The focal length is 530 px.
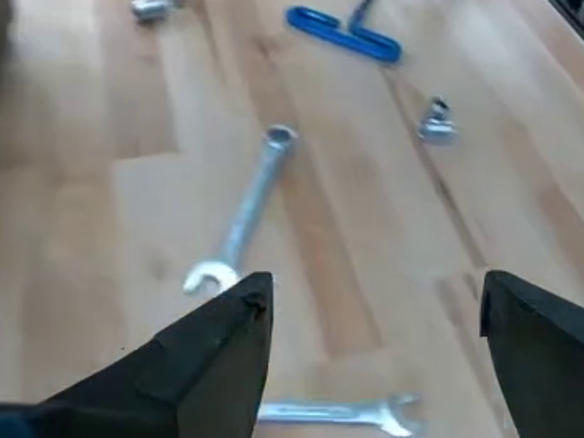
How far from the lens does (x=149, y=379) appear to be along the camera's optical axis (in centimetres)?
6.4

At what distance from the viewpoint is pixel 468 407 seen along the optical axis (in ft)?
0.910

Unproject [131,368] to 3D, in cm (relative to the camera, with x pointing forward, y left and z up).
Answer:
(6.8, 2.0, -1.8)

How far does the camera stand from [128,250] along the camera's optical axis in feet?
1.025

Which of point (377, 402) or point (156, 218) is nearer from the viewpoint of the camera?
point (377, 402)

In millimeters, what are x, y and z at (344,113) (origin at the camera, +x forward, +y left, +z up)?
(399, -40, 80)

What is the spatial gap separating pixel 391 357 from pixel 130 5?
13.85 inches

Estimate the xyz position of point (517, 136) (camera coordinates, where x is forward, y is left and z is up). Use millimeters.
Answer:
(406, -180, 66)

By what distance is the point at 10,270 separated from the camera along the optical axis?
29.8cm

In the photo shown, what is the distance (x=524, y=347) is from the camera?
0.086m

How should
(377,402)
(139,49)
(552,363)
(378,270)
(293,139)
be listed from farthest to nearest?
(139,49), (293,139), (378,270), (377,402), (552,363)

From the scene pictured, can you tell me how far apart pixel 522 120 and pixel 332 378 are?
0.273 metres

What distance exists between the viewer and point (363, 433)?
265 millimetres

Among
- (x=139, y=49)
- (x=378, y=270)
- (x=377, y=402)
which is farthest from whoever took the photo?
(x=139, y=49)

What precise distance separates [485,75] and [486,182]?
126 mm

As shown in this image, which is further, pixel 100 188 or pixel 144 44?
pixel 144 44

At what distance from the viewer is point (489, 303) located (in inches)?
3.99

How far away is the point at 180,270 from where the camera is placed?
0.308m

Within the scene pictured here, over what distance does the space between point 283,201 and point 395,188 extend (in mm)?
79

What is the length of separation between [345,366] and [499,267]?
0.124 m

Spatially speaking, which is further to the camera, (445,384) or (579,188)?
(579,188)

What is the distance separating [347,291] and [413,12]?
0.313 m

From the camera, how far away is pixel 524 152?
0.396 meters
